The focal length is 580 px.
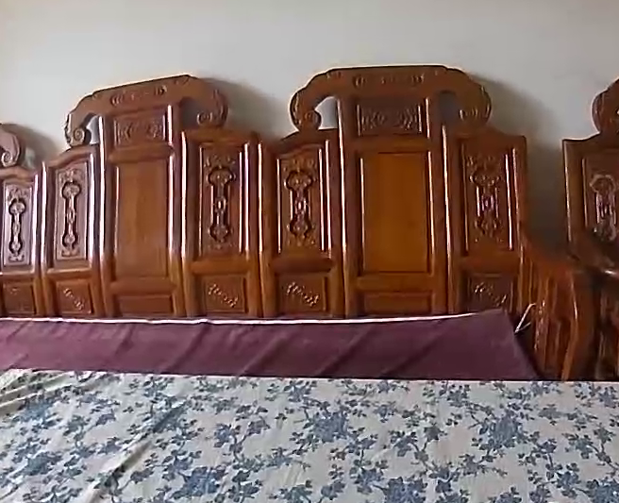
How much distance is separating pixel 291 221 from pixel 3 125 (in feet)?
3.450

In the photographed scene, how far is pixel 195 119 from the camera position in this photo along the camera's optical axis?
62.98 inches

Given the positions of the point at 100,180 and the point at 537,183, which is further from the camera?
the point at 100,180

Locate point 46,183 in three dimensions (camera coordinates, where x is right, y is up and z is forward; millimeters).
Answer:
(-820, 238, 1701)

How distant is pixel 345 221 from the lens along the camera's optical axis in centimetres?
151.5

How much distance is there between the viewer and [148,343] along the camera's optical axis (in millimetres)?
1367

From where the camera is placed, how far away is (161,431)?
74.0 cm

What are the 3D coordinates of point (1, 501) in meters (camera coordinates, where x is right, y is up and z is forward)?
(-0.370, -0.286, 0.576)

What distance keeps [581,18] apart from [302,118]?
83.0 centimetres

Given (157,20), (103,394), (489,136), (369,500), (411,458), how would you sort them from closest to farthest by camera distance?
(369,500), (411,458), (103,394), (489,136), (157,20)

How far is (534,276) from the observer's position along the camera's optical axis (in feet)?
4.074

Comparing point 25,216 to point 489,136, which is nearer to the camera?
point 489,136

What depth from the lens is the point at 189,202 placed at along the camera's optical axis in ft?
5.252

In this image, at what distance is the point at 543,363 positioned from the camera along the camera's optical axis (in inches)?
44.16

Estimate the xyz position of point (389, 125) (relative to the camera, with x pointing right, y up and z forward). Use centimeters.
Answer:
(20.8, 33.5, 149.9)

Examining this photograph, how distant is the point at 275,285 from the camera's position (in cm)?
154.9

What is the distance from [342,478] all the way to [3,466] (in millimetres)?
447

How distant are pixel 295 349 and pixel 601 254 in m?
0.756

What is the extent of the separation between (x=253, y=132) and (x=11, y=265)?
89.3 cm

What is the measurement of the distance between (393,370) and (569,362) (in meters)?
0.367

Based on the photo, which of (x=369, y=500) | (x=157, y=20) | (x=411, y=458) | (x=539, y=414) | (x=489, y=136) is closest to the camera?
(x=369, y=500)

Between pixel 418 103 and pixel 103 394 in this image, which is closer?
pixel 103 394

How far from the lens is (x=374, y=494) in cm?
58.7
